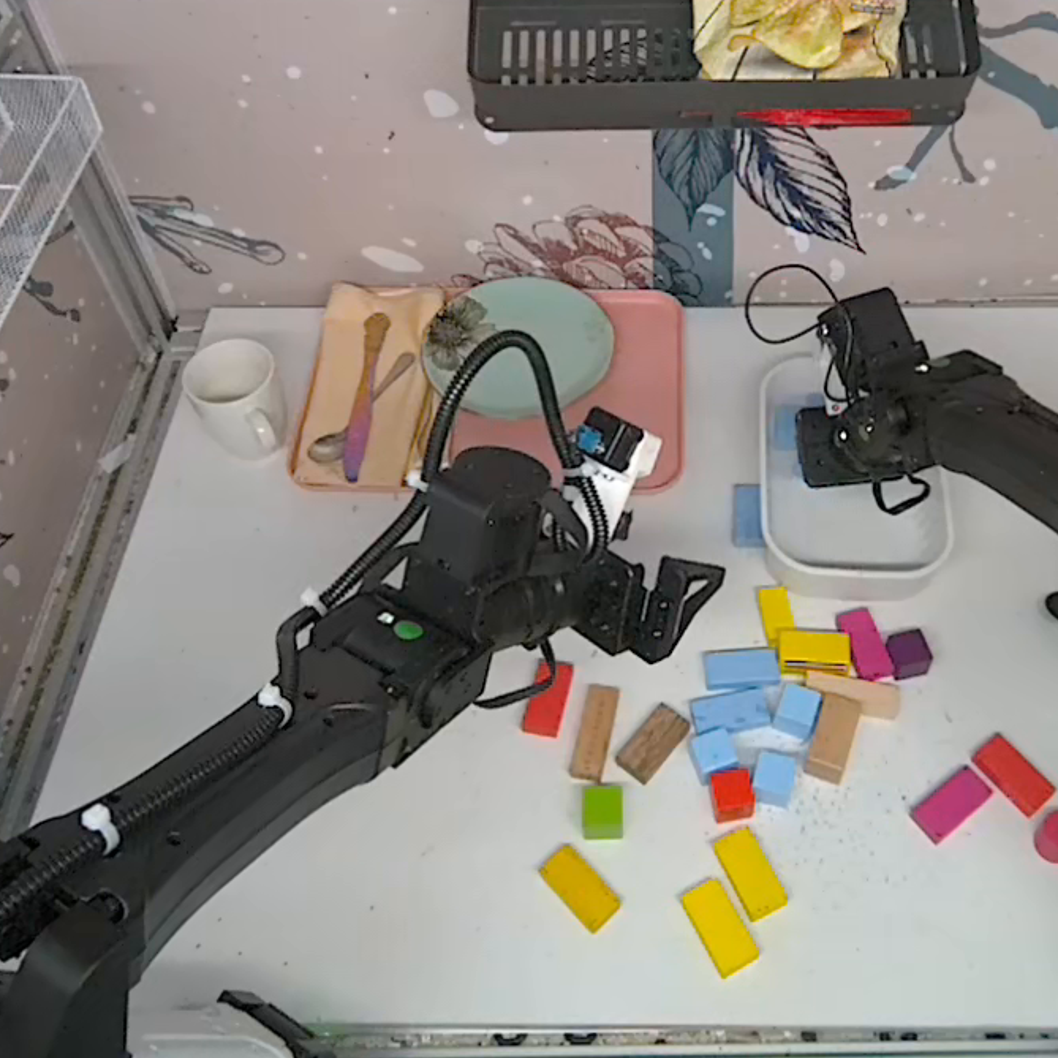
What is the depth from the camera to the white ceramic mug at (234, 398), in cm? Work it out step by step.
Actual size ≈ 11.7 cm
Opposite edges: (224, 337), (244, 458)
Apparent size = sqrt((244 - 224)^2 + (458 - 337)^2) = 123 px
Focal length ≈ 1150 px
Depth = focal length * actual size / apparent size = 1150 * 11.7 / 123 = 109.4 cm
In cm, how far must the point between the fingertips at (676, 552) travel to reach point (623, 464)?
12.1
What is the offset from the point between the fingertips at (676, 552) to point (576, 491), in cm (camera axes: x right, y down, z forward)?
-6.4, -5.2, -11.6
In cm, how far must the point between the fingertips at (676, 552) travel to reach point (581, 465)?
15.1
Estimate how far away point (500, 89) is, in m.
0.939
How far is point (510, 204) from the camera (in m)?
1.169
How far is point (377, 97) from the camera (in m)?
1.077
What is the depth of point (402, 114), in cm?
109.0
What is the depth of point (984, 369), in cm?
79.6
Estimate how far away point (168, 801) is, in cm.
47.1
